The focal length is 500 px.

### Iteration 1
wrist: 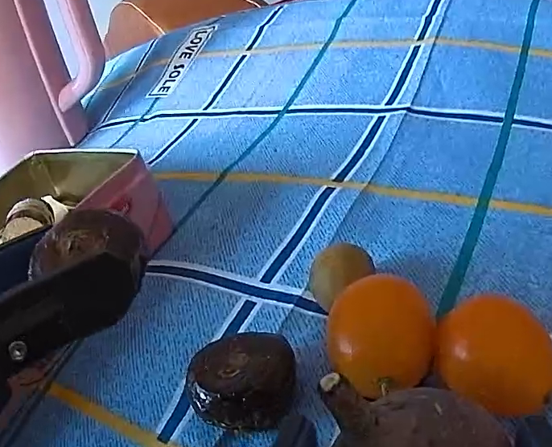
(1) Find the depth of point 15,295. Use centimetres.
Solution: about 10.4 centimeters
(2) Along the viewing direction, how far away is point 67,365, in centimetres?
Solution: about 20.8 centimeters
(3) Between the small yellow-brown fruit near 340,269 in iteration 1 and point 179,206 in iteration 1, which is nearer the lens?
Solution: the small yellow-brown fruit near 340,269 in iteration 1

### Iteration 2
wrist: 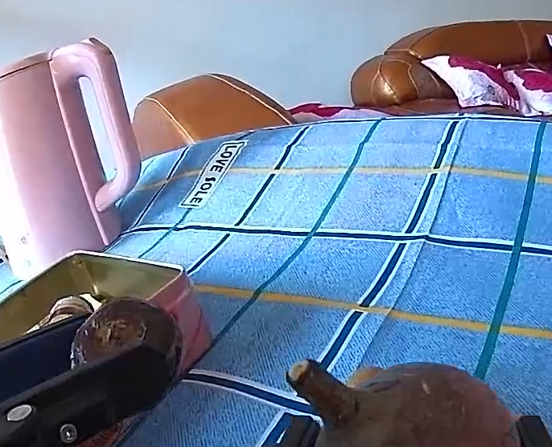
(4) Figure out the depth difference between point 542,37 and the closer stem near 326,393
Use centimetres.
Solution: about 256.6 centimeters

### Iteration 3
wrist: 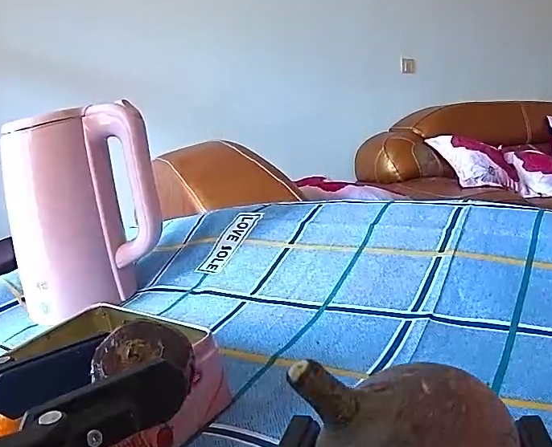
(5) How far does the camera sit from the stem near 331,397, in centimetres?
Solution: about 9.0 centimeters
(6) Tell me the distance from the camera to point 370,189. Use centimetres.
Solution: about 166.9 centimeters
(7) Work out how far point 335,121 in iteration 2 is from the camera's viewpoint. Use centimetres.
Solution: about 49.6 centimeters
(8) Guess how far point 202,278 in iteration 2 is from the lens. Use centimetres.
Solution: about 37.1 centimeters
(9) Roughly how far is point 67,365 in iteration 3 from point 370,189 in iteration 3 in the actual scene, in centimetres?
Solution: about 156.4 centimeters
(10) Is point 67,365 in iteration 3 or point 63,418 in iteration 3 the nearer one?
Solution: point 63,418 in iteration 3
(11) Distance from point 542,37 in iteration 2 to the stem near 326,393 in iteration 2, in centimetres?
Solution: about 327.7 centimeters
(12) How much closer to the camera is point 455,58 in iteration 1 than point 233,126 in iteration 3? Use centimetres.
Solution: 220.7 centimeters
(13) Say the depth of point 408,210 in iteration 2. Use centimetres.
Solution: about 36.0 centimeters
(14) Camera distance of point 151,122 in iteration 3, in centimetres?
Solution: about 237.7 centimeters
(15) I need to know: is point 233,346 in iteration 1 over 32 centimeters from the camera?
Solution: no
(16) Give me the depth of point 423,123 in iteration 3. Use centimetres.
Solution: about 262.5 centimeters
